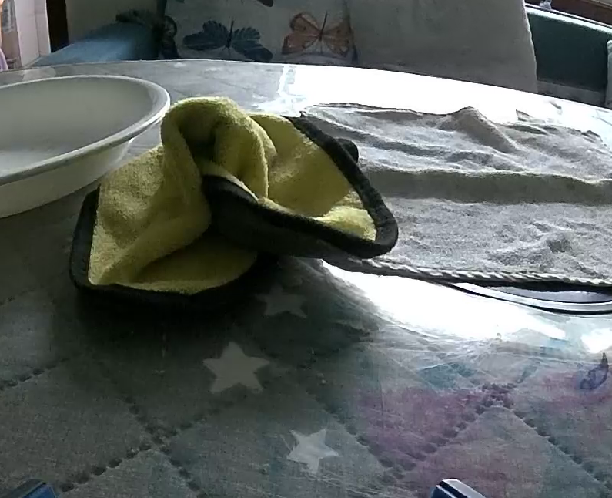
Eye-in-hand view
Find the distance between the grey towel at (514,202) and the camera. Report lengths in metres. 0.352
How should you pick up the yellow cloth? Pinch a raised fold and lift gently.
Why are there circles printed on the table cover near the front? They're stars, not circles.
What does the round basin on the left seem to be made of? It seems to be made of white plastic.
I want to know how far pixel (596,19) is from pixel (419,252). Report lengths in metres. 2.235
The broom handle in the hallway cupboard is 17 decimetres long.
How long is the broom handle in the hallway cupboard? 17 decimetres
